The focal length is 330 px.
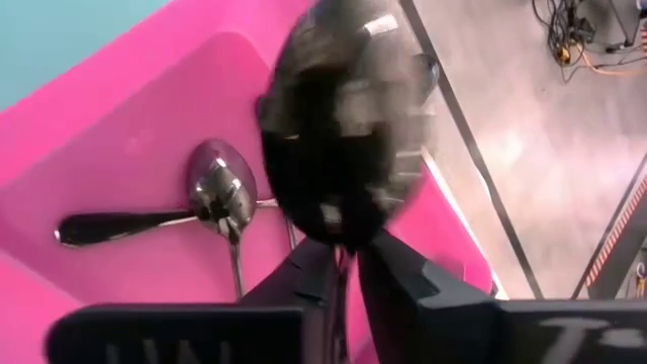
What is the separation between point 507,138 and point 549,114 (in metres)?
0.493

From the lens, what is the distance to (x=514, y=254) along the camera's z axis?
192.3cm

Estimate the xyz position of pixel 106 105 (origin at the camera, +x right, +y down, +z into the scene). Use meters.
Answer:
(-0.111, -0.039, 0.169)

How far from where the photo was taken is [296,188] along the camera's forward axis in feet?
0.249

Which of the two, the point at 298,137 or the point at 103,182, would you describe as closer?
the point at 298,137

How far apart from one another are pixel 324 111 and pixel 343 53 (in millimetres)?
13

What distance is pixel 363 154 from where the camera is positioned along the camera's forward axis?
7.1 centimetres

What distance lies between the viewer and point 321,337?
0.211 ft

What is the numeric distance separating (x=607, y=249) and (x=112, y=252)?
343.5 cm

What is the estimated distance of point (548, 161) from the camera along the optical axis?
6.875 ft

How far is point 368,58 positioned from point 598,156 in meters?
3.186

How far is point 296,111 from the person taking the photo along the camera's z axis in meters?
0.071

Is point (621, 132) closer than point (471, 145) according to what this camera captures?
No

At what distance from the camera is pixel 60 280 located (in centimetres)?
16.3

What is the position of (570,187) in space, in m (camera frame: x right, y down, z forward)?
(1.721, 0.037, 2.261)

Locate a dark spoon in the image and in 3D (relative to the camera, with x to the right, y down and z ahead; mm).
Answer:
(344, 127), at (5, -11, 70)

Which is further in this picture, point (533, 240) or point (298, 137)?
point (533, 240)

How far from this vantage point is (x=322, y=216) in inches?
3.01
